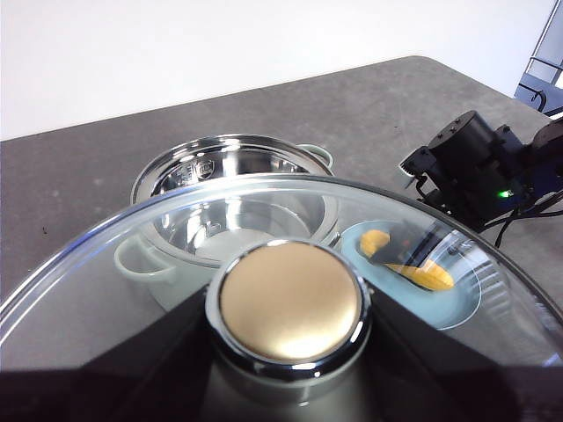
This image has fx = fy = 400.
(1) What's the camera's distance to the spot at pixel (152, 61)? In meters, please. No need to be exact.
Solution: 0.80 m
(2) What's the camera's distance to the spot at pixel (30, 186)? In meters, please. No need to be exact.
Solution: 0.66 m
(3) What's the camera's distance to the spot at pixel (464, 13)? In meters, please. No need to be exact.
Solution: 1.17 m
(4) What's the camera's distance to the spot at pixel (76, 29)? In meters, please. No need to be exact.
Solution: 0.70 m
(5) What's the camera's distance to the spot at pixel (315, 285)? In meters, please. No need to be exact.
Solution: 0.10 m
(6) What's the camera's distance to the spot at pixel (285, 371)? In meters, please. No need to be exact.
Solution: 0.08 m
